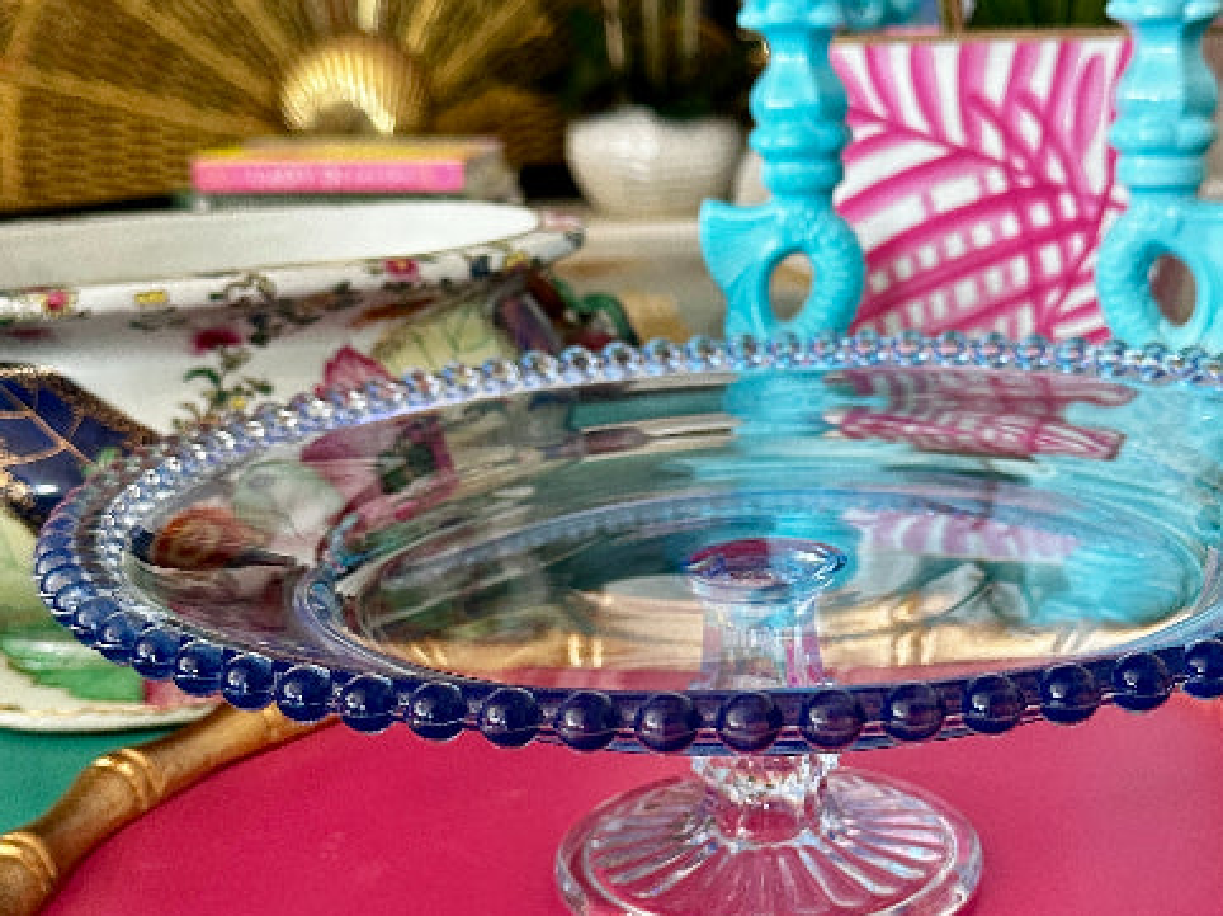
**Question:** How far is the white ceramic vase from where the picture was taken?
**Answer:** The depth at the white ceramic vase is 162.5 centimeters.

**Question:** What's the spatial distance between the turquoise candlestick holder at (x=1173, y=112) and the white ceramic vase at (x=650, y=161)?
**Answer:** The white ceramic vase at (x=650, y=161) lies at a distance from the turquoise candlestick holder at (x=1173, y=112) of about 80.5 centimeters.

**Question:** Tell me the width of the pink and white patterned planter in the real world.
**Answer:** The pink and white patterned planter has a width of 12.2 centimeters.

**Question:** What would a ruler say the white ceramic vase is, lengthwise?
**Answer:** Lengthwise, the white ceramic vase comes in at around 11.0 centimeters.

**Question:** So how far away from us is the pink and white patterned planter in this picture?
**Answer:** The distance from the camera to the pink and white patterned planter comes out to 106.8 centimeters.

